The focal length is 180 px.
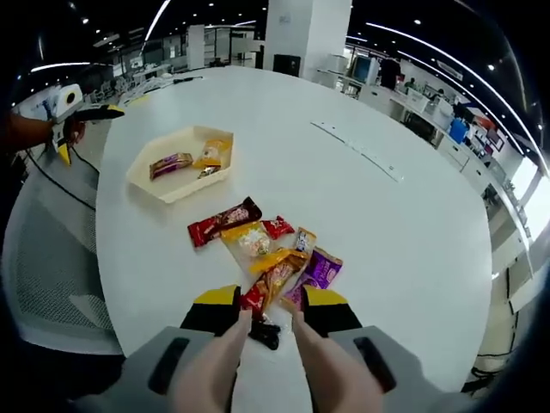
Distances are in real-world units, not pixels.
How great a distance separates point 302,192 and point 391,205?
177 mm

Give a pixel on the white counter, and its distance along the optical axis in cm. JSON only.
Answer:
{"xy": [378, 232], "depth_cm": 24.6}

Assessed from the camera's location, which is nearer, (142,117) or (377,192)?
(377,192)

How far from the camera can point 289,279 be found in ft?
0.627

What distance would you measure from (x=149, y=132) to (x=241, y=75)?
2.944 feet

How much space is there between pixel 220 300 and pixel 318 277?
130 mm

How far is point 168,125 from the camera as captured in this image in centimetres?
41.9

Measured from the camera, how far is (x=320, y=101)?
0.659 meters

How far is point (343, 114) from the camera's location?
0.586 m

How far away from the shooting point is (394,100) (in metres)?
1.486

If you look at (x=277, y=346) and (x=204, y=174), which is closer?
(x=277, y=346)

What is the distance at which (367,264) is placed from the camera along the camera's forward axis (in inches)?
8.32

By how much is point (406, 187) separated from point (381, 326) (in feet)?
1.038

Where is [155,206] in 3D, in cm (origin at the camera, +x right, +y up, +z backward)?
(-18.2, 0.3, -24.0)

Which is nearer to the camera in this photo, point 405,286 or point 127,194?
point 405,286

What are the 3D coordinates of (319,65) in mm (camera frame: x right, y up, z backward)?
(758, 2322, -2220)

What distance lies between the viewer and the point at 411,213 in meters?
0.282

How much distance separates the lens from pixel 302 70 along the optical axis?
2.190m
